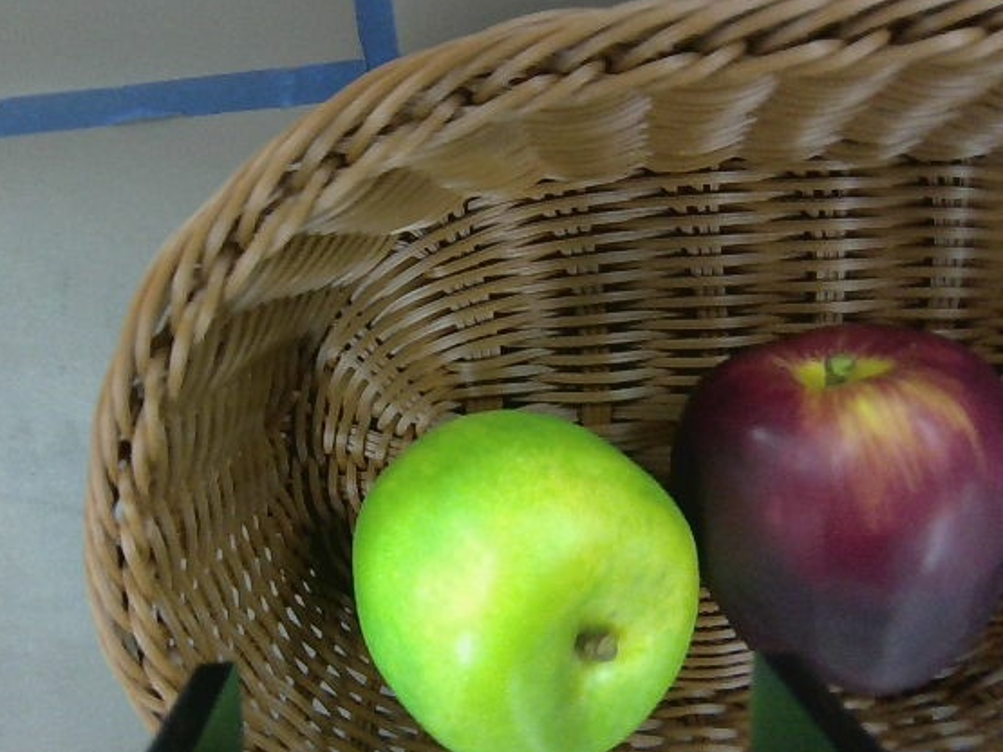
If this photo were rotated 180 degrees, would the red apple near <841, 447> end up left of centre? yes
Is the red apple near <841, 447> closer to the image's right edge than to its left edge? yes
